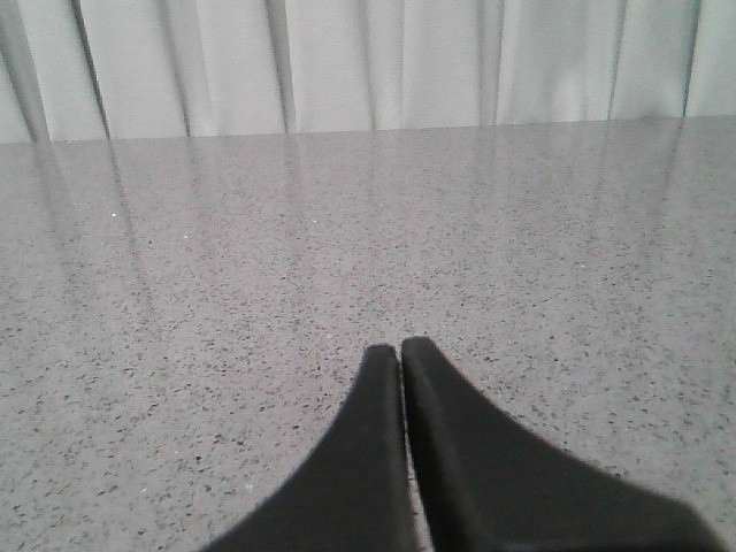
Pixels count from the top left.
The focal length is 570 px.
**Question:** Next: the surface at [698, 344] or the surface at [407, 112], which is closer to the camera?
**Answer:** the surface at [698, 344]

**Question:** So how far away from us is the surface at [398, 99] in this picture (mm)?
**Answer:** 711 mm

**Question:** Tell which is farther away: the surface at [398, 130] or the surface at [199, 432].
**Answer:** the surface at [398, 130]

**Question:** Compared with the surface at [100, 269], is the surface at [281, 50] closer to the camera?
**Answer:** no

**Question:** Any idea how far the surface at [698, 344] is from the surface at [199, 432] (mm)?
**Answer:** 239 mm

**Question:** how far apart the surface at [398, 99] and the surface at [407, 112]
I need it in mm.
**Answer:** 19 mm

